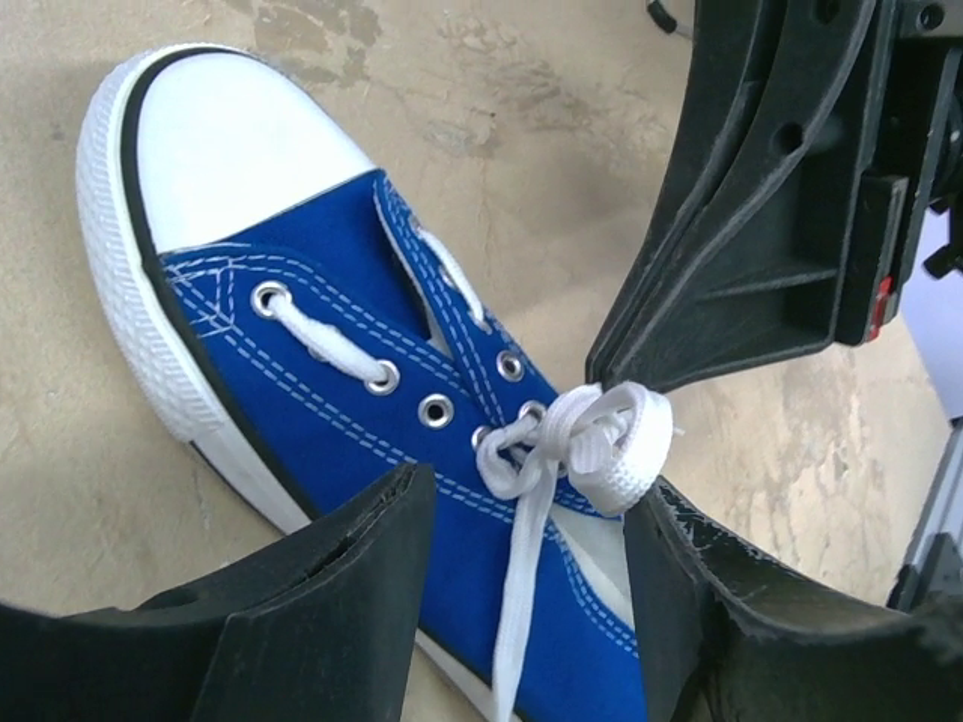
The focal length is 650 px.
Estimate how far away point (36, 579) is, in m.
0.143
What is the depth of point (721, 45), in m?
0.178
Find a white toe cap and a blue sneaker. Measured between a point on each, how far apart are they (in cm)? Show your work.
White toe cap: pixel (243, 149), depth ≈ 16.4 cm
Blue sneaker: pixel (327, 361), depth ≈ 16.8 cm
Difference across the image ≈ 5.8 cm
Depth difference = 16.8 - 16.4 = 0.4 cm
Total distance = √(difference across the image² + depth difference²) = √(5.8² + 0.4²) = 5.8 cm
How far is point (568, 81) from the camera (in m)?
0.352
